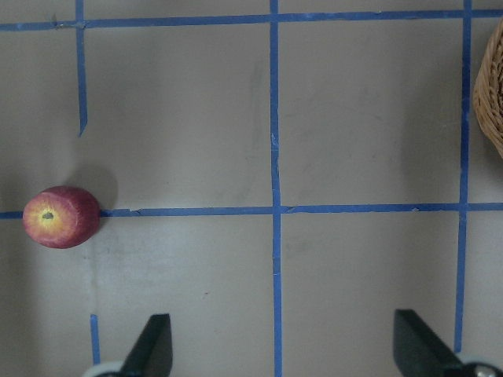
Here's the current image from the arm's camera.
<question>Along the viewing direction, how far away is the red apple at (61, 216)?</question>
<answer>16.5 inches</answer>
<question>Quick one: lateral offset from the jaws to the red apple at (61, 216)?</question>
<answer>Left: 9.1 inches</answer>
